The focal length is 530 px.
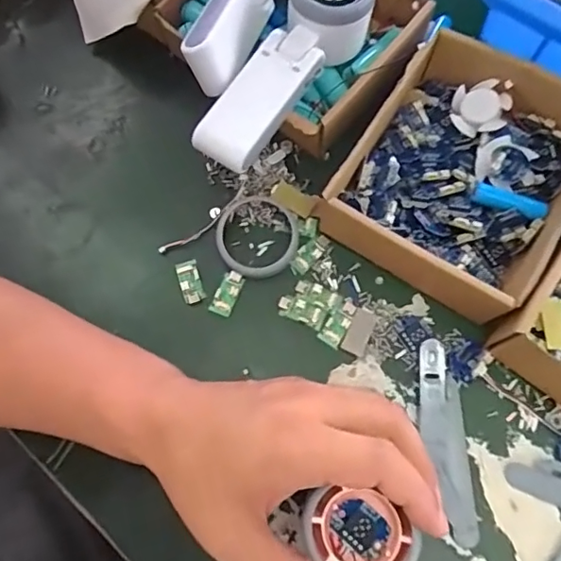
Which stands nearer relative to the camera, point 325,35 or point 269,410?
point 269,410

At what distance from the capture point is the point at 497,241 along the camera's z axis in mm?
379

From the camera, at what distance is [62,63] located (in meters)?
0.433

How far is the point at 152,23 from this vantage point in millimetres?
411

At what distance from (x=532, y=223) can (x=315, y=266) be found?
150 mm

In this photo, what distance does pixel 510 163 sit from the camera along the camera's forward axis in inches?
14.86

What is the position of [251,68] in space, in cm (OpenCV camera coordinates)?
(-2.0, -14.5, 35.5)

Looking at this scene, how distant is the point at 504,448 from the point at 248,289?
19.1 cm

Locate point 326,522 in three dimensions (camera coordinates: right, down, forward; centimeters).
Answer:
(2.3, 12.3, 28.6)

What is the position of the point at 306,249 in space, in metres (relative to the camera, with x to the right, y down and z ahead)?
(0.018, -0.023, 0.386)

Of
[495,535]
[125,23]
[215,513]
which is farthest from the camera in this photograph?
[125,23]

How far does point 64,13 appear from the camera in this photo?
1.469 feet

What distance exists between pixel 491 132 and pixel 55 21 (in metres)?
0.376

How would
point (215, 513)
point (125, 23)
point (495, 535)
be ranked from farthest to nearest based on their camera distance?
point (125, 23)
point (495, 535)
point (215, 513)

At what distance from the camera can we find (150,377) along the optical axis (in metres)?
0.304

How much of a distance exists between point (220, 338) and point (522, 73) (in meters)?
0.287

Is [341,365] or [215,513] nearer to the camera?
[215,513]

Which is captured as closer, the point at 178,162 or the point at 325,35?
the point at 325,35

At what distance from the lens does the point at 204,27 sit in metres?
0.341

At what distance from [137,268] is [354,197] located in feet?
0.536

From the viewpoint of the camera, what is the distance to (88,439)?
30.2 cm

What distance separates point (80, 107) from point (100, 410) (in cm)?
25.4

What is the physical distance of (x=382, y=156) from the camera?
39.1 centimetres
